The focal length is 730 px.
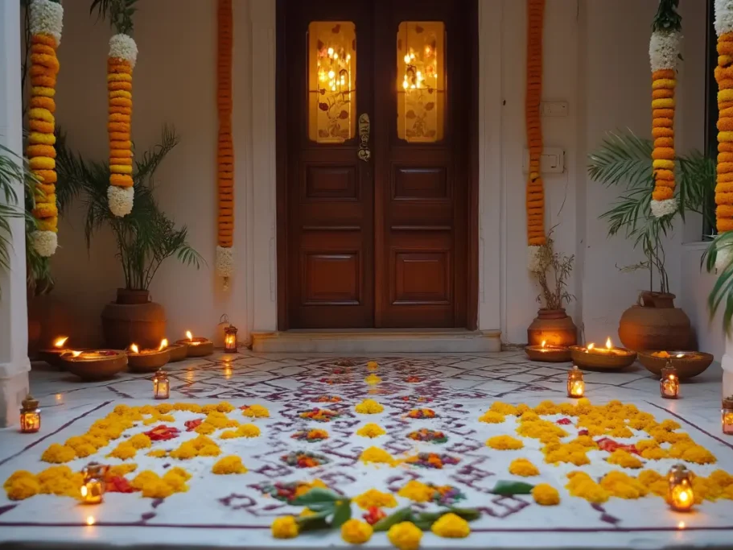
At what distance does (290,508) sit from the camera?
7.25ft

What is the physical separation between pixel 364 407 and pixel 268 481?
1.09m

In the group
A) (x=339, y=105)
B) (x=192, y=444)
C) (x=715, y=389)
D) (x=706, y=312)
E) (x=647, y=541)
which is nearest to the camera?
(x=647, y=541)

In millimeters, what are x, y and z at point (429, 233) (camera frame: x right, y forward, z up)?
(510, 5935, 334)

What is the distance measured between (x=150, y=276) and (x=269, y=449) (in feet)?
10.1

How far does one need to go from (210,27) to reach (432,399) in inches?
136

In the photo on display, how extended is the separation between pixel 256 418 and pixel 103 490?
1.12 meters

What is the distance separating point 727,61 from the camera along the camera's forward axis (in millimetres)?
3325

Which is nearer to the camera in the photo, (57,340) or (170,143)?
(57,340)

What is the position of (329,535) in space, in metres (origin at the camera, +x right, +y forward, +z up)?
(-0.10, 2.03, -0.72)

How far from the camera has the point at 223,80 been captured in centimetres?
553

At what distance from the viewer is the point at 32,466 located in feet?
8.69

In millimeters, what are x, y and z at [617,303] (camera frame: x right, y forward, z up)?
(1877, 5439, -216)

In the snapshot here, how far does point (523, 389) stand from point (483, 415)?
785mm

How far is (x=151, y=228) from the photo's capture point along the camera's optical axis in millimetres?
5095

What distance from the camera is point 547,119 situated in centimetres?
561

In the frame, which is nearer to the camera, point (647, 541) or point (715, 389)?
point (647, 541)

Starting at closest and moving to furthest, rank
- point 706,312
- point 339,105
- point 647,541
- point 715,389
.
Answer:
point 647,541, point 715,389, point 706,312, point 339,105

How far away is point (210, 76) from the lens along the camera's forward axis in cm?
560

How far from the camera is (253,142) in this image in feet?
18.4

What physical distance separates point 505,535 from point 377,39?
4.61 metres

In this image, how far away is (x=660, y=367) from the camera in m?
4.18

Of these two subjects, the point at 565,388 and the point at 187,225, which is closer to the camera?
the point at 565,388
